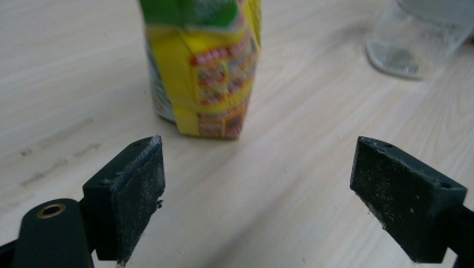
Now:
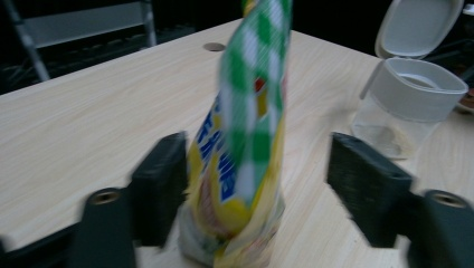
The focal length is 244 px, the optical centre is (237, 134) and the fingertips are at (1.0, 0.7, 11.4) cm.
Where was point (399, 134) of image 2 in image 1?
[419, 56]
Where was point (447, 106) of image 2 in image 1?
out of view
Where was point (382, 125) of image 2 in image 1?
[403, 47]
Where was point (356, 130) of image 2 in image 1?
[371, 47]
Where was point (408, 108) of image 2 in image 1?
[436, 9]
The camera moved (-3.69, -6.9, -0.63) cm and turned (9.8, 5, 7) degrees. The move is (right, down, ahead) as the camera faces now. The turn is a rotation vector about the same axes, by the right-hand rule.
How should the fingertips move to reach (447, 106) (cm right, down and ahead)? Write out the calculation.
Same point in image 1: out of view, so can't triangulate
Estimated depth ≈ 24.9 cm
Right of the camera ≈ 21.8 cm
Down from the camera ≈ -2.9 cm
Offset = (right, down, depth) - fingertips = (21.8, -2.9, 24.9) - (1.0, 0.7, 11.4) = (20.8, -3.6, 13.5) cm
Would the fingertips close on that exact spot? no
